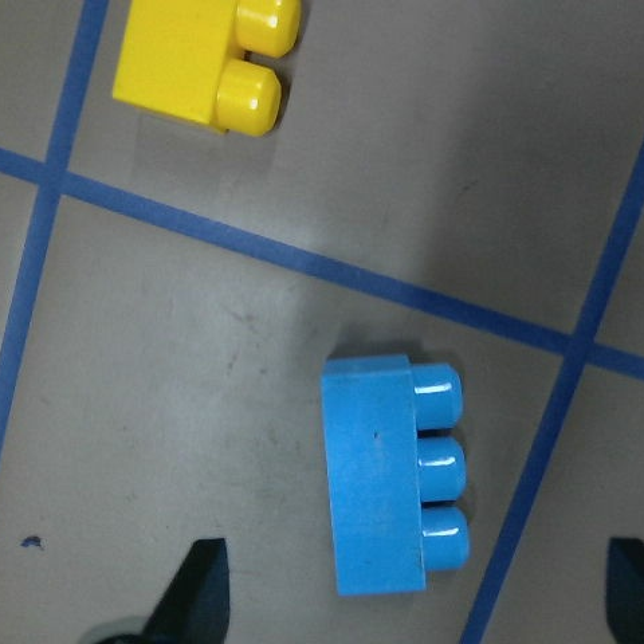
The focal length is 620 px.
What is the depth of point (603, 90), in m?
0.259
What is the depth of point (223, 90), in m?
0.232
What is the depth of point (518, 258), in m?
0.270
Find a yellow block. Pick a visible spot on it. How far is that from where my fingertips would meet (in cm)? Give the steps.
Where the fingertips would meet: pixel (422, 547), depth ≈ 16.0 cm
Yellow block: pixel (184, 67), depth ≈ 22.9 cm
Ahead = object depth - fingertip depth = 22.9 - 16.0 = 6.9 cm
Right of the fingertips ≈ -8.2 cm
Down from the fingertips ≈ -15.2 cm
Straight-line distance = √(ahead² + right² + down²) = √(6.9² + (-8.2)² + (-15.2)²) = 18.6 cm
